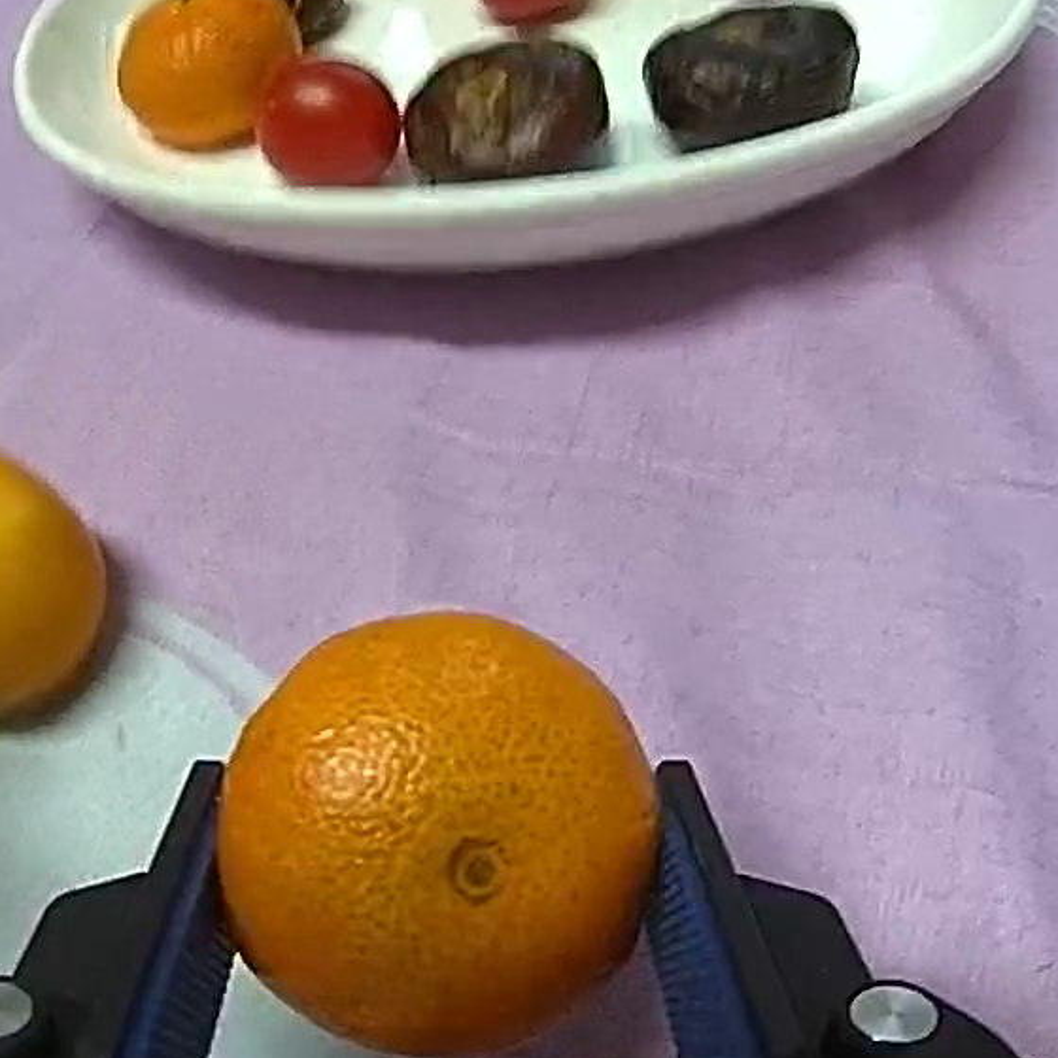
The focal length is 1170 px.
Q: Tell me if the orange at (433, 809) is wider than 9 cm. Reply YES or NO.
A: NO
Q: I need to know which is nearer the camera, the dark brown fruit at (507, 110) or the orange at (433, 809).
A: orange
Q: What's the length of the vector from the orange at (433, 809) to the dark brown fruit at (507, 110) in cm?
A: 15.5
